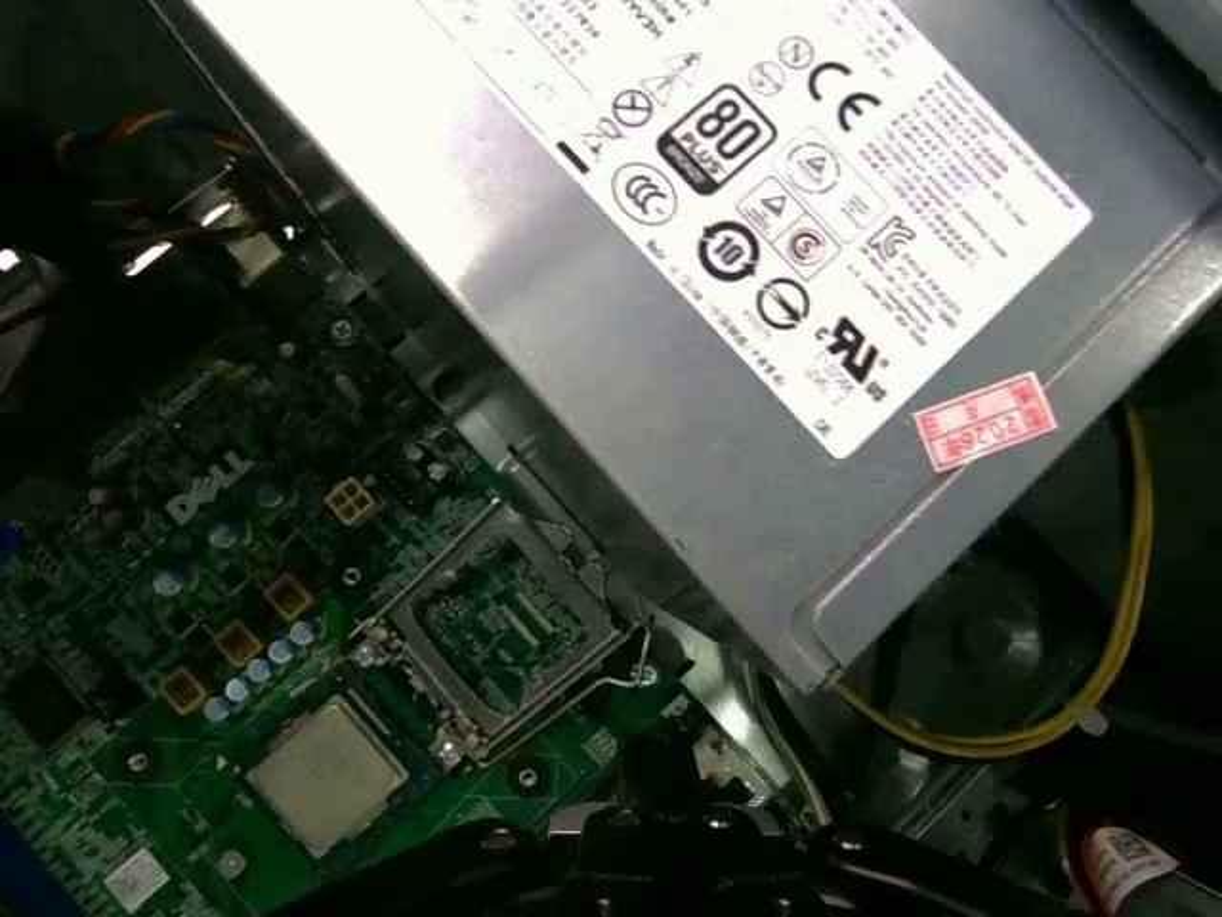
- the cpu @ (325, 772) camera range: 8.0 inches
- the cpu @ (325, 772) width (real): 1.3 inches
